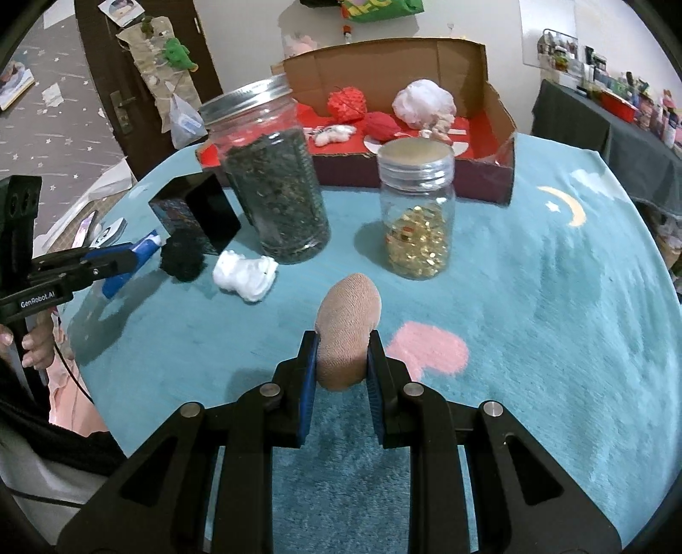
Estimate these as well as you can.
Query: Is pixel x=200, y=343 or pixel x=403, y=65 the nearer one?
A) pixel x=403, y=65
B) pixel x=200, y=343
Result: B)
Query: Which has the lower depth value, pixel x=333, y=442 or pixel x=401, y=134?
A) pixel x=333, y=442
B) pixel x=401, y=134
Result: A)
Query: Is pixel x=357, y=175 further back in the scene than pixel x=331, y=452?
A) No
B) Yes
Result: B)
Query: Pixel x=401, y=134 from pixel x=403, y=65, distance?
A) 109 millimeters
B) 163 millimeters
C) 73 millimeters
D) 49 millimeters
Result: B)
